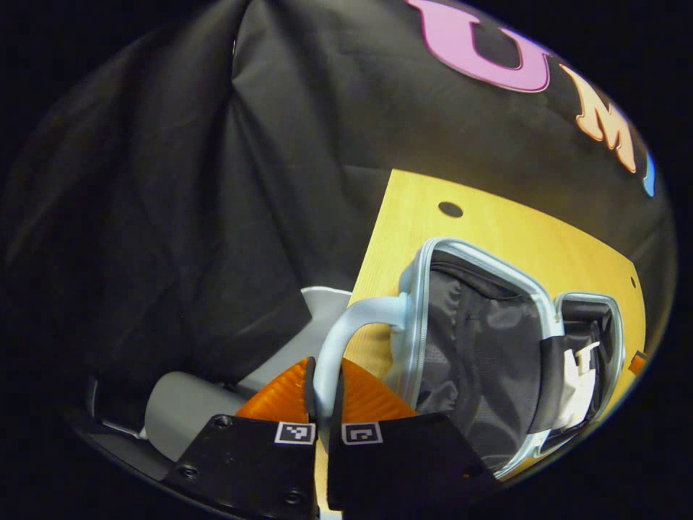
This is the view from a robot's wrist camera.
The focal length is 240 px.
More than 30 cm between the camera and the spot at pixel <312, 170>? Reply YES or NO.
YES
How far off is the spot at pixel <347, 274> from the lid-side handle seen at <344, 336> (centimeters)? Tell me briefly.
Around 79.7 cm, point to point.
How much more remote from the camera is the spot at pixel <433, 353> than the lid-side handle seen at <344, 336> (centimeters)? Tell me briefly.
My estimate is 7.5 cm.
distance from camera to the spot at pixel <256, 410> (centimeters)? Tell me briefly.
The spot at pixel <256, 410> sits about 7.1 cm away.
